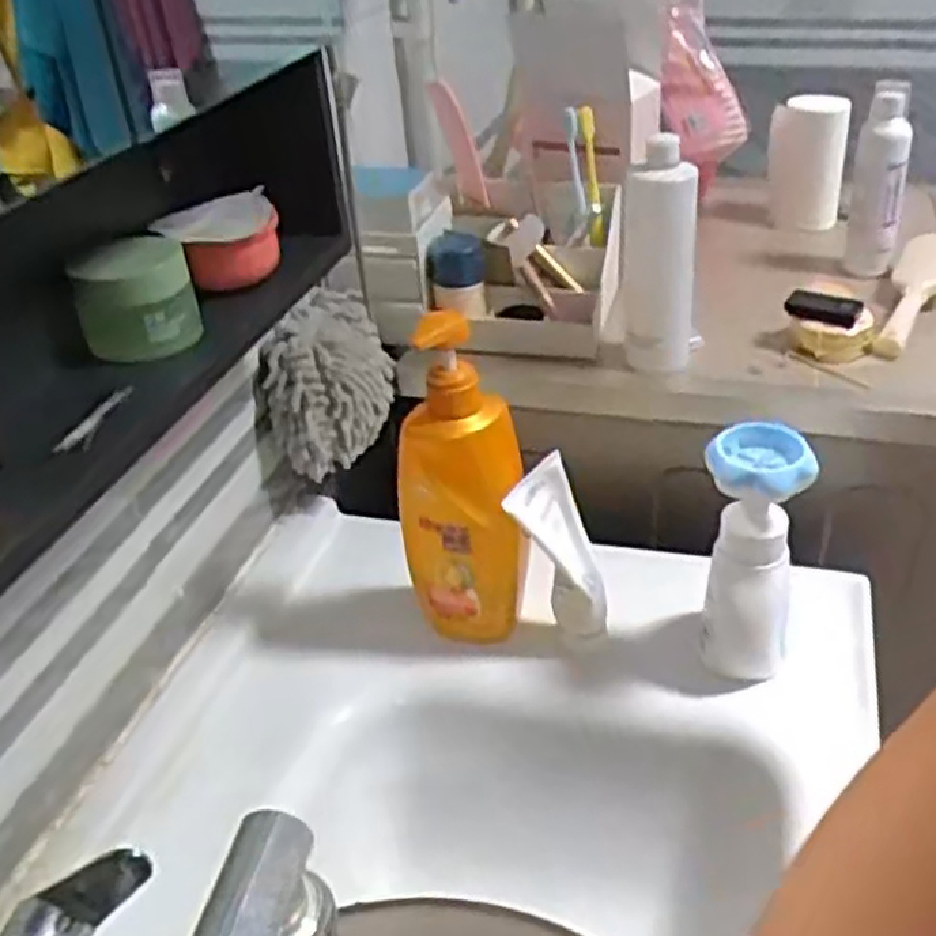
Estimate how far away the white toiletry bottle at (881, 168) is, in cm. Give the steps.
Endpoints: (893, 86), (865, 277)
True span ≈ 19.6 cm
Span in pixels = √((893 - 865)² + (277 - 86)²) = 193 px
Focal length ≈ 990 px
Distance from the camera = focal length · true span / span in pixels = 990 · 19.6 / 193 = 100.5 cm
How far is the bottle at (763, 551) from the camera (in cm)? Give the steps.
Endpoints: (763, 421), (758, 680)
True span ≈ 18.5 cm
Span in pixels = √((763 - 758)² + (680 - 421)²) = 259 px
Distance from the camera = focal length · true span / span in pixels = 990 · 18.5 / 259 = 70.7 cm
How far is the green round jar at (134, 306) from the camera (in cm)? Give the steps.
Endpoints: (120, 239), (153, 361)
True span ≈ 7.3 cm
Span in pixels = √((153 - 120)² + (361 - 239)²) = 126 px
Distance from the camera = focal length · true span / span in pixels = 990 · 7.3 / 126 = 57.4 cm
